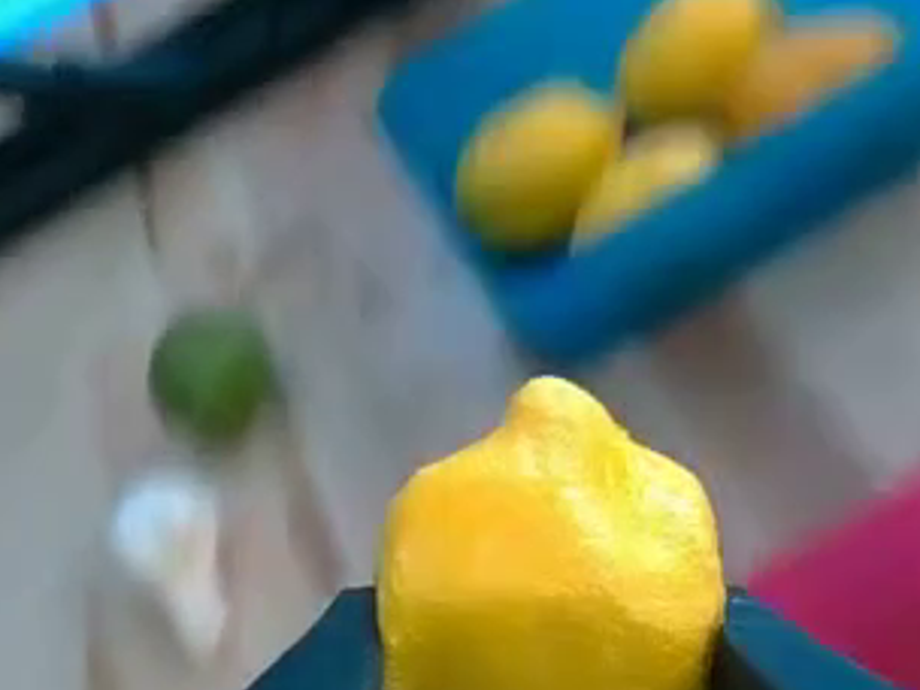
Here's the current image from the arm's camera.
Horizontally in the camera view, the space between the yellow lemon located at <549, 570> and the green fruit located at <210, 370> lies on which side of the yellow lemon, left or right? left
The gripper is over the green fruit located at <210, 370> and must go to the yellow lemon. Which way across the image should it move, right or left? right
